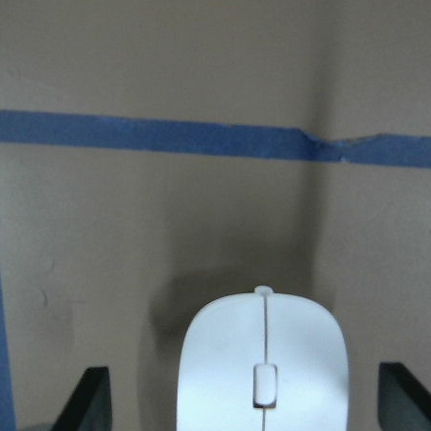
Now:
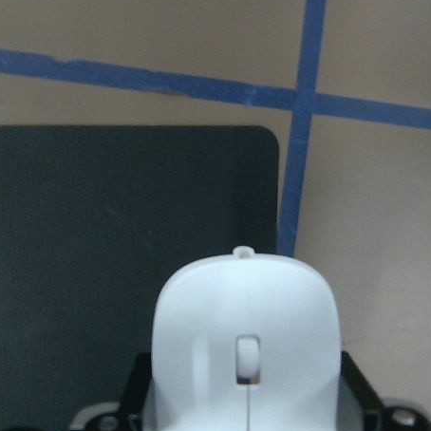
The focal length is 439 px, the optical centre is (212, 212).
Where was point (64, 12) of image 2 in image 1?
out of view
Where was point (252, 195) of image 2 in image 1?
out of view
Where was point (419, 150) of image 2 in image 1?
out of view
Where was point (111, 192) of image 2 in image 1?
out of view
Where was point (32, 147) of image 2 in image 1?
out of view
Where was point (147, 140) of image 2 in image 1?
out of view
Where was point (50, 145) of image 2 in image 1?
out of view
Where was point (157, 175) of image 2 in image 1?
out of view
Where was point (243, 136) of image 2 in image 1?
out of view
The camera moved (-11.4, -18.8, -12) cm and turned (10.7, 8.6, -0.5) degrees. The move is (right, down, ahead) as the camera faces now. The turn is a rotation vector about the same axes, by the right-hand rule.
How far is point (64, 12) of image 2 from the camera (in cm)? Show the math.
Same point in image 1: out of view, so can't triangulate
Estimated depth ≈ 18.8 cm
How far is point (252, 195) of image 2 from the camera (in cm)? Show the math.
Same point in image 1: out of view, so can't triangulate
Estimated depth ≈ 21.2 cm
